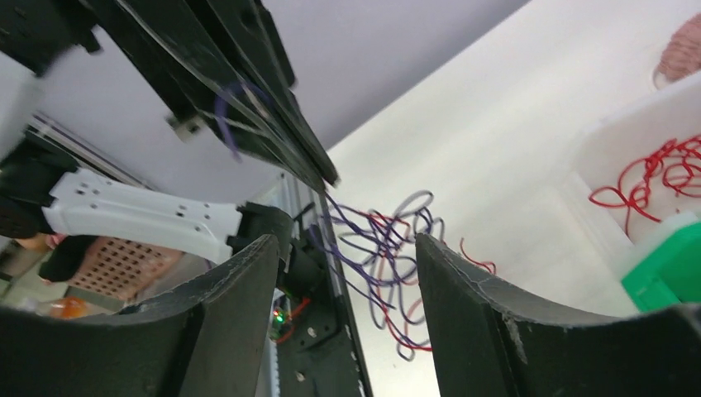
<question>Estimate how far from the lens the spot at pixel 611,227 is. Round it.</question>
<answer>29 centimeters.</answer>
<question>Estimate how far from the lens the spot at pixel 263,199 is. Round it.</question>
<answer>75 centimeters.</answer>
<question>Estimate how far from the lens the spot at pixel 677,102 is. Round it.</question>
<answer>29 centimeters.</answer>
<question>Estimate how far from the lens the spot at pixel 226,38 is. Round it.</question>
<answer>16 centimeters.</answer>
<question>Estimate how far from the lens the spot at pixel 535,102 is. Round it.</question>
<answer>47 centimeters.</answer>
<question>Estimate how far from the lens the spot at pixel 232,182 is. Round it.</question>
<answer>76 centimeters.</answer>
